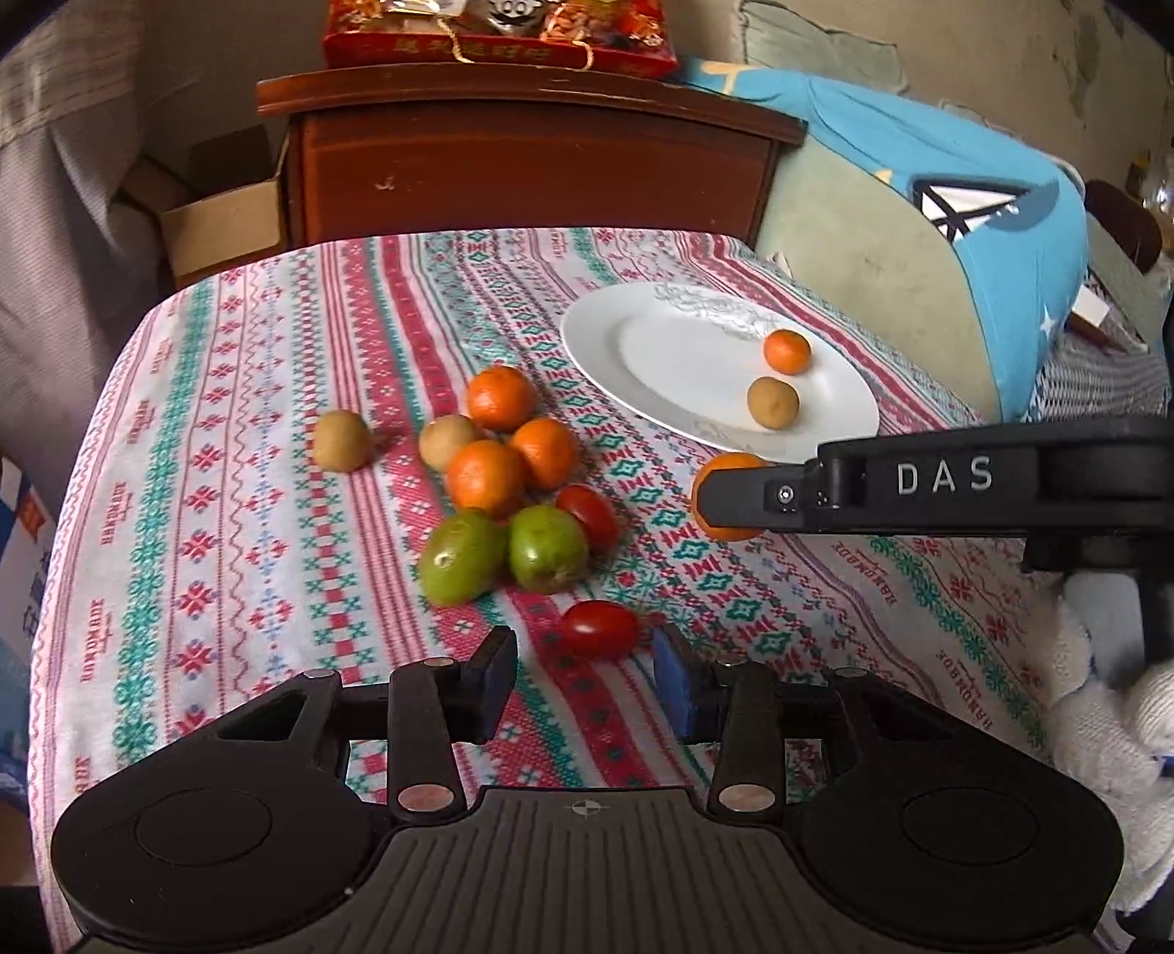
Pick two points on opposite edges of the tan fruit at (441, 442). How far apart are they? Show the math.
Real span ≈ 2.6 cm
Edges: (423, 460), (467, 417)
Span in the image = sqrt((467 - 423)^2 + (460 - 417)^2) = 62 px
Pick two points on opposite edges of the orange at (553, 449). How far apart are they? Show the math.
Real span ≈ 2.3 cm
Edges: (526, 462), (575, 440)
Span in the image = sqrt((575 - 526)^2 + (462 - 440)^2) = 54 px
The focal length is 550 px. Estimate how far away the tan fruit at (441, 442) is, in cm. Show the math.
Distance = focal length * real span / span in the image = 550 * 2.6 / 62 = 23.1 cm
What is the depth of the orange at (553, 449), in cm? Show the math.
Distance = focal length * real span / span in the image = 550 * 2.3 / 54 = 23.4 cm
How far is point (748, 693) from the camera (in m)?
0.089
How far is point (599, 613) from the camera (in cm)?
17.6
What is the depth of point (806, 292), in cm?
45.0
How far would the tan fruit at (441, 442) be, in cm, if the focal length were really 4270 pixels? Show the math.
Distance = focal length * real span / span in the image = 4270 * 2.6 / 62 = 179.1 cm
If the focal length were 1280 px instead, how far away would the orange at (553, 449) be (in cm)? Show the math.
Distance = focal length * real span / span in the image = 1280 * 2.3 / 54 = 54.5 cm
